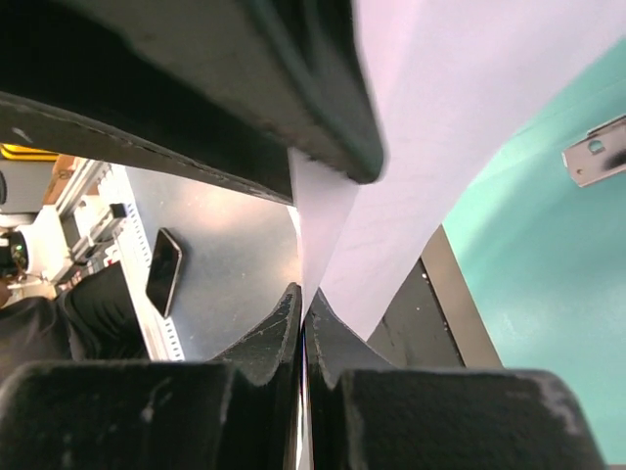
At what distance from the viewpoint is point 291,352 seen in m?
0.084

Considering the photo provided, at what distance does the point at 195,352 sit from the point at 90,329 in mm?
501

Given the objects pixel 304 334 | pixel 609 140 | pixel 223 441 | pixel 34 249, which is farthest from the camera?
pixel 34 249

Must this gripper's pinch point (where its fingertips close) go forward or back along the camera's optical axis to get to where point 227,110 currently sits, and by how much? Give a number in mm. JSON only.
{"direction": "back", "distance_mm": 93}

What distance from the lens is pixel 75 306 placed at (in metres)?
0.976

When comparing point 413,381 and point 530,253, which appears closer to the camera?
point 413,381

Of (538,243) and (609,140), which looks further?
(538,243)

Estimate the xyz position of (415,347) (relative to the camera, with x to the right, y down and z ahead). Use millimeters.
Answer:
(99, 106, 372)

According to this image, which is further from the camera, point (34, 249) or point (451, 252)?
point (34, 249)

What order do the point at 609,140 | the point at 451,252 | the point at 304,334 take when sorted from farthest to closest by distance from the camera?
the point at 451,252, the point at 609,140, the point at 304,334

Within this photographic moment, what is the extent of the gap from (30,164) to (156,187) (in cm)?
248.8

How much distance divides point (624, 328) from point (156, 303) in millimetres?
622

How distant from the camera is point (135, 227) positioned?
27.43 inches

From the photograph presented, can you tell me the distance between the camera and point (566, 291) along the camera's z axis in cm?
28.6

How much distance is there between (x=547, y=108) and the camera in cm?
27.9

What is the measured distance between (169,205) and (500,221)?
49.2 cm

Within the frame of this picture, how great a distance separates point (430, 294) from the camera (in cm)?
35.6

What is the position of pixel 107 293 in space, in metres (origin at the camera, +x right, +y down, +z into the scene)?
(-0.474, 0.126, 0.875)

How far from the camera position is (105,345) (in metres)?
0.942

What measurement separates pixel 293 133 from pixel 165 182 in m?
0.601

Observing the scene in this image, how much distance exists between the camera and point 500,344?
1.057 ft

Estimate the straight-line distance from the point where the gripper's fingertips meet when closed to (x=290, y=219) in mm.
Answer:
310

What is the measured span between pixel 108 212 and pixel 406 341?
593mm

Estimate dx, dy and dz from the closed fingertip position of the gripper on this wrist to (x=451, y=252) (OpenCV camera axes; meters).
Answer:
(0.126, -0.008, 0.190)

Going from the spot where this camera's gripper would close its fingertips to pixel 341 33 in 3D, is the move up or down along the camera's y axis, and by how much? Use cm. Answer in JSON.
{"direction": "up", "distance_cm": 6.0}

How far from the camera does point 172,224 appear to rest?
61.7cm

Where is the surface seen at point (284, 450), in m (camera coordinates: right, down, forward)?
(-0.005, 0.035, 0.062)
